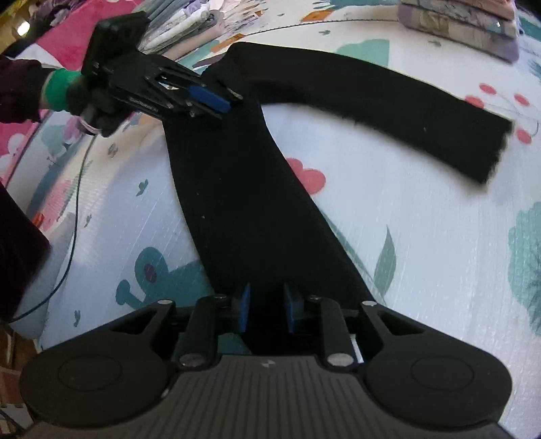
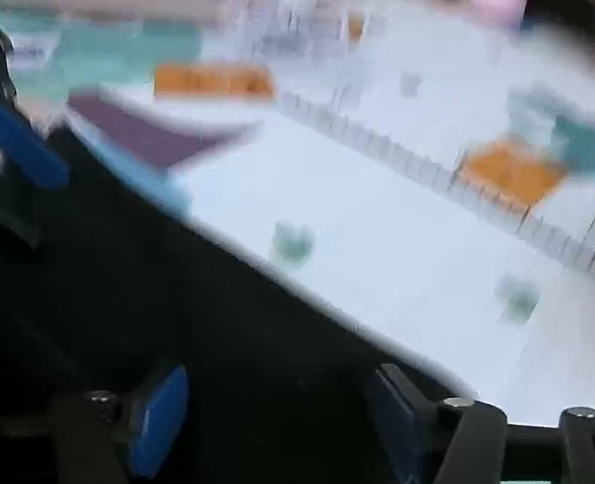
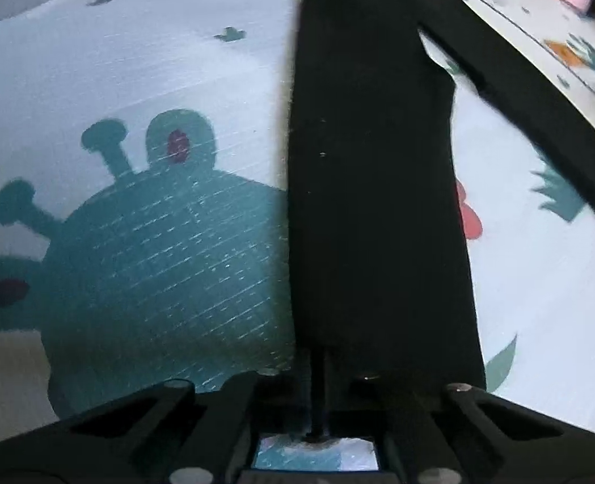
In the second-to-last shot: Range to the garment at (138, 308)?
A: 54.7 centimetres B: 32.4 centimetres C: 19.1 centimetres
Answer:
C
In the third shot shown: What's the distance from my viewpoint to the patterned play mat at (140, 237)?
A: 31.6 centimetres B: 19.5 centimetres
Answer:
B
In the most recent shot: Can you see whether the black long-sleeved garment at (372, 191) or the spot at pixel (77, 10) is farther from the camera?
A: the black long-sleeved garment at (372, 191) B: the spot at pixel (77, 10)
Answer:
B
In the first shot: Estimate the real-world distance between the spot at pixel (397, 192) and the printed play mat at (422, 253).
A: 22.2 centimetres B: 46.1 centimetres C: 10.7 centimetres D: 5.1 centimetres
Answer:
D
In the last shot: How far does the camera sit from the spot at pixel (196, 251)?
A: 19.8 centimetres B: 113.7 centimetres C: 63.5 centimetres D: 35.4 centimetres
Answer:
A
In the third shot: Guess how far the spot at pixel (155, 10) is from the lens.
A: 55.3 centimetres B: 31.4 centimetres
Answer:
B
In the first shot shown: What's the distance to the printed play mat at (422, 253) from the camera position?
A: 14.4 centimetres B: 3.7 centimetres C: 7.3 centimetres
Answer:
A
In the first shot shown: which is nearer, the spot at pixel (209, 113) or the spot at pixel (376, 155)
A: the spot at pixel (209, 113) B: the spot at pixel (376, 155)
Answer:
B
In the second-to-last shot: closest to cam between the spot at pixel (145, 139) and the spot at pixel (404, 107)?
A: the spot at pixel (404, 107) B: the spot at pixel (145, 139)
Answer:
B
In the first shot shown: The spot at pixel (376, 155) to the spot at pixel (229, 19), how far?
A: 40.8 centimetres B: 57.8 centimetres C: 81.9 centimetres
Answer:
C
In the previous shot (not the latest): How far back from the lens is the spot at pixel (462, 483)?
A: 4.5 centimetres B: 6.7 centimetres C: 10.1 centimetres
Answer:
B
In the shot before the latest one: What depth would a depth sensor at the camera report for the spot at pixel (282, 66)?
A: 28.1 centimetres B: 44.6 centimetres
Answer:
B
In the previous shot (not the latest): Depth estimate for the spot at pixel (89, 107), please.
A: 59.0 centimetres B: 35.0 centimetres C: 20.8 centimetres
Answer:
B
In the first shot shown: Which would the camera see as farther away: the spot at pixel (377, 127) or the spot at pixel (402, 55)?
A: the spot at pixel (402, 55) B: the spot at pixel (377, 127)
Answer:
A
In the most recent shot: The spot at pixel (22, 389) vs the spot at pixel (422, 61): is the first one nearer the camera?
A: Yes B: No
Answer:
A
